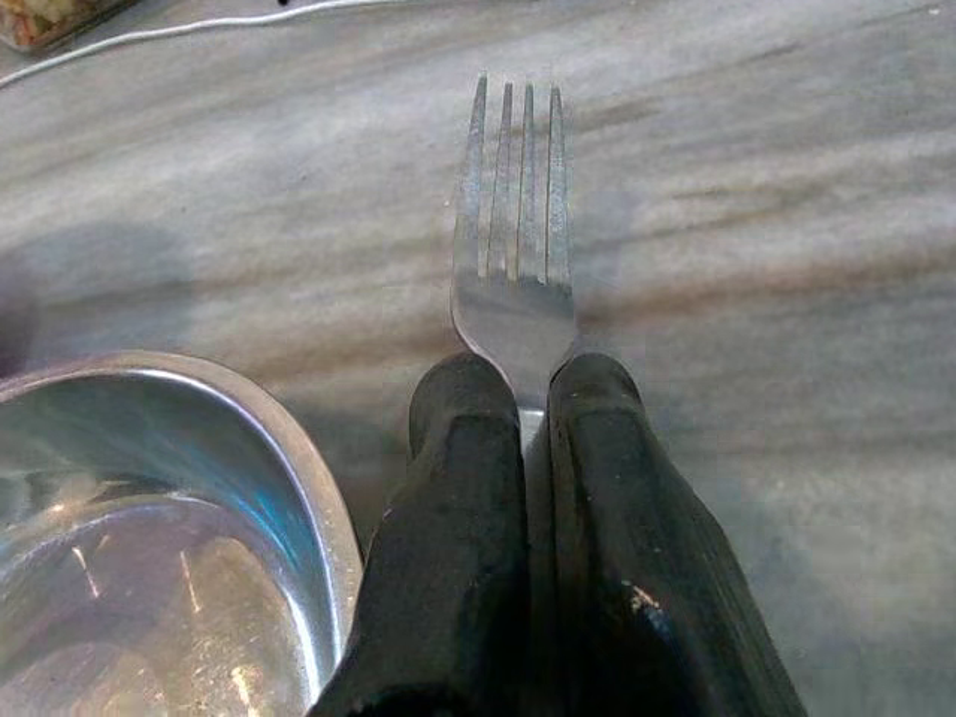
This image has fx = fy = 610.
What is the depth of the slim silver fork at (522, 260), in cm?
13.4
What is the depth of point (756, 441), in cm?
9.8
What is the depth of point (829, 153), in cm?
13.1
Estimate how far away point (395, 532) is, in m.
0.062
